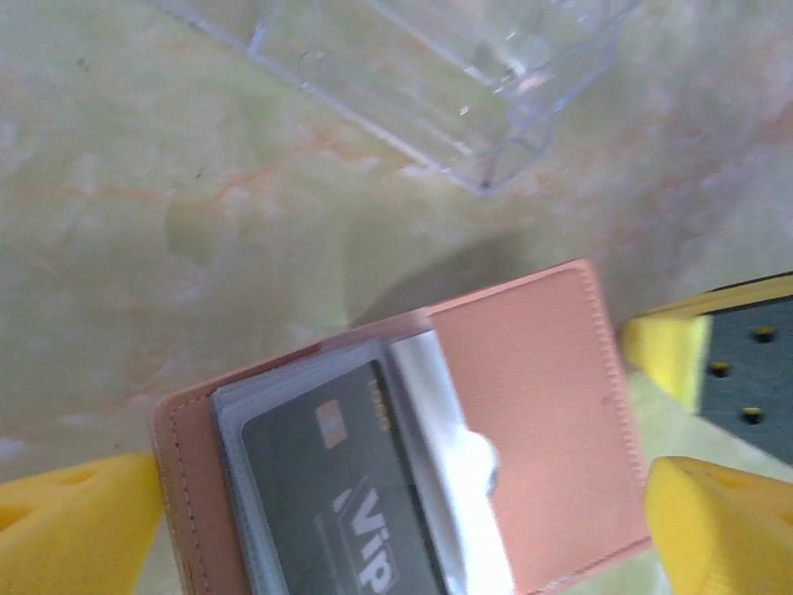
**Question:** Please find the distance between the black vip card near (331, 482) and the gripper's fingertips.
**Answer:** approx. 2.1 cm

